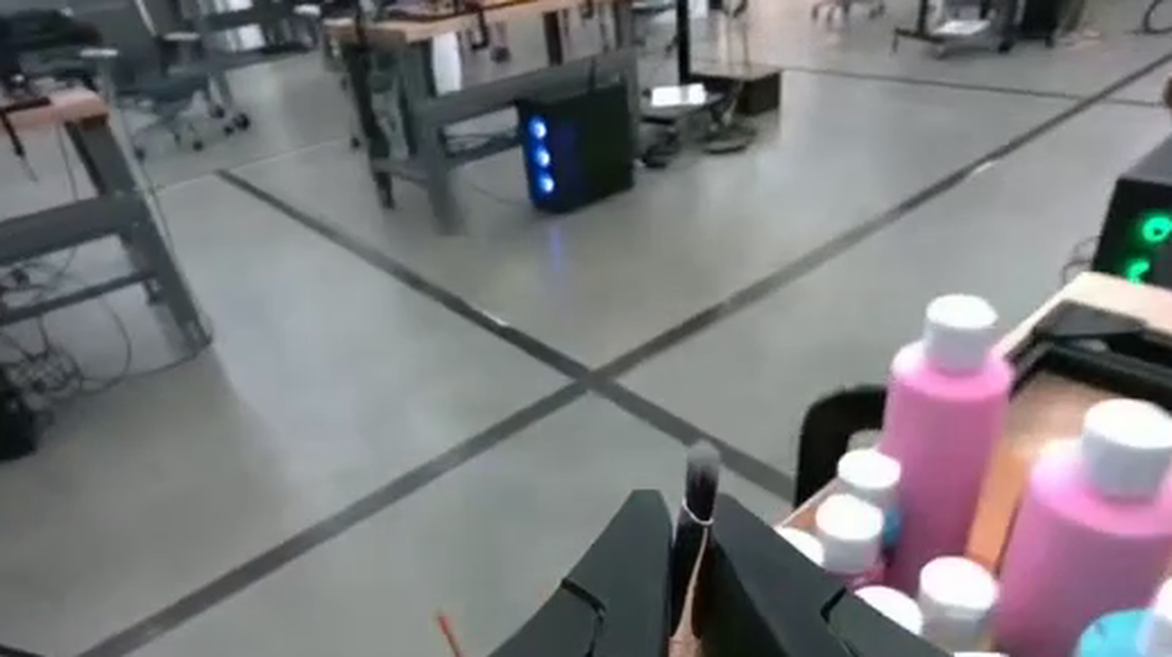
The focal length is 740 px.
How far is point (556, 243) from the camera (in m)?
2.972
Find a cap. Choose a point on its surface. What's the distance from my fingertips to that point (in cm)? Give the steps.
Where the fingertips would meet: at (682, 542), depth: about 11.0 cm
Cap: at (1132, 440), depth: about 23.2 cm
Ahead = object depth - fingertip depth = 23.2 - 11.0 = 12.2 cm
Right of the fingertips: about 15.5 cm
Down from the fingertips: about -1.1 cm
Distance = sqrt(ahead^2 + right^2 + down^2) = sqrt(12.2^2 + 15.5^2 + (-1.1)^2) = 19.8 cm
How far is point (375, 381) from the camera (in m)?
2.253
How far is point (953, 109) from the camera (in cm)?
391.9
